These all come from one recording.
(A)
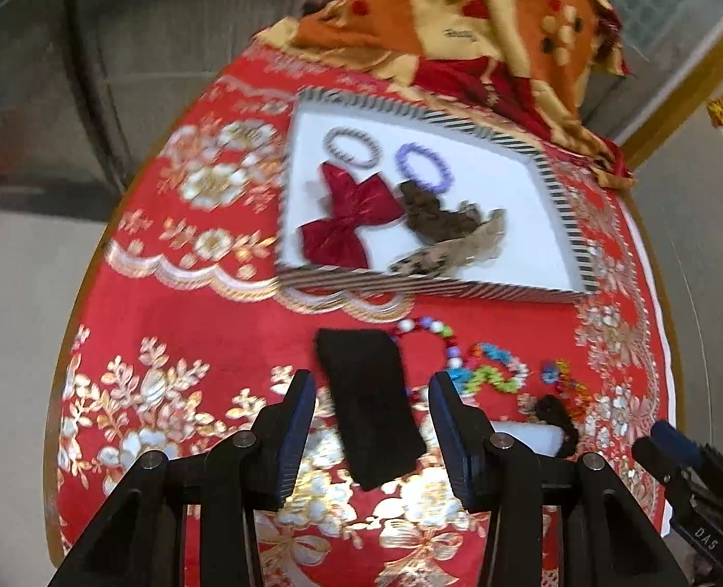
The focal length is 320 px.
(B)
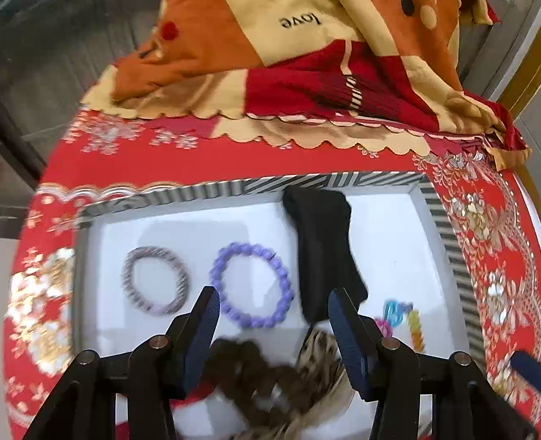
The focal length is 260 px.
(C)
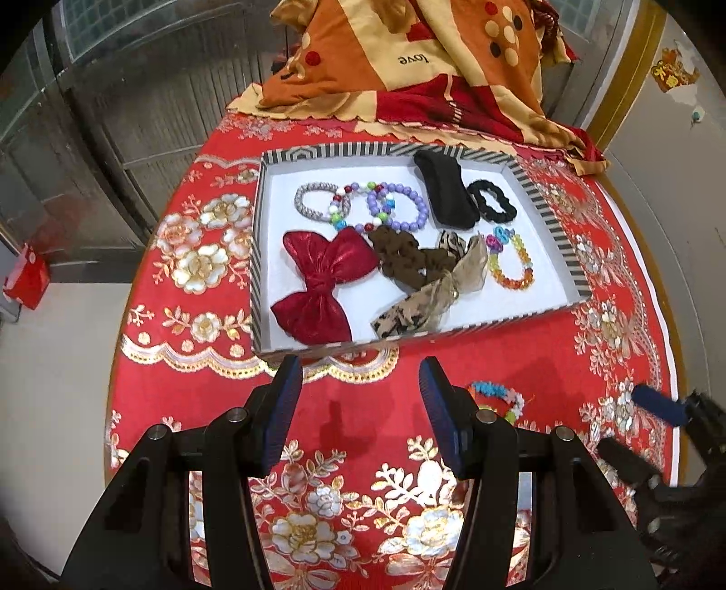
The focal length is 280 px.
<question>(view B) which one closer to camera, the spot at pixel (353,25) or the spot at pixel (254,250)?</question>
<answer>the spot at pixel (254,250)</answer>
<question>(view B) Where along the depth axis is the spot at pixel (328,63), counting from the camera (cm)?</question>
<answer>29.8 centimetres</answer>
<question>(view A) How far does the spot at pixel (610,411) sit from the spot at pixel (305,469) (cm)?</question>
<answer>33.6 centimetres</answer>
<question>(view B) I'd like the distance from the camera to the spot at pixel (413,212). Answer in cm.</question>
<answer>23.8 centimetres</answer>
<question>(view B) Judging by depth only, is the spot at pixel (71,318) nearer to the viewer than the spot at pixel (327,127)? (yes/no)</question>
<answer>yes</answer>
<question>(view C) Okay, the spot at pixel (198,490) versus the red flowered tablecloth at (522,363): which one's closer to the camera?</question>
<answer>the spot at pixel (198,490)</answer>
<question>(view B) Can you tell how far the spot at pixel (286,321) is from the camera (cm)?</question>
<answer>18.5 centimetres</answer>
